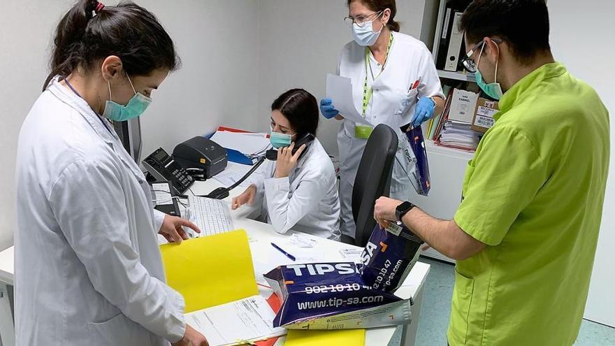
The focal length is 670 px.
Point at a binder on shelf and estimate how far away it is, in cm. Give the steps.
Position in the image: (454, 43)
Opposite edges: (451, 71), (458, 11)
Span in pixels = √((458 − 451)² + (71 − 11)²) = 60 px
True span ≈ 30.0 cm
Depth = focal length × true span / span in pixels = 670 × 30.0 / 60 = 335.0 cm
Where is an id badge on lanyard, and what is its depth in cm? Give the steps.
Position in the image: (368, 93)
Opposite edges: (358, 138), (392, 33)
Span in pixels = √((392 − 358)² + (138 − 33)²) = 110 px
True span ≈ 50.4 cm
Depth = focal length × true span / span in pixels = 670 × 50.4 / 110 = 307.0 cm
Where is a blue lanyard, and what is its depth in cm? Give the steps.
Position in the image: (84, 99)
Opposite edges: (61, 76), (112, 134)
Span in pixels = √((112 − 61)² + (134 − 76)²) = 77 px
True span ≈ 20.2 cm
Depth = focal length × true span / span in pixels = 670 × 20.2 / 77 = 175.8 cm
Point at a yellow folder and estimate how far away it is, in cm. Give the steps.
Position in the image: (210, 269)
Opposite edges: (164, 270), (253, 268)
Span in pixels = √((253 − 164)² + (270 − 268)²) = 89 px
True span ≈ 28.7 cm
Depth = focal length × true span / span in pixels = 670 × 28.7 / 89 = 216.1 cm
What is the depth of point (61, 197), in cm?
164.2
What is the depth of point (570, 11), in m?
2.919
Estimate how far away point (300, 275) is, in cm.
206.0
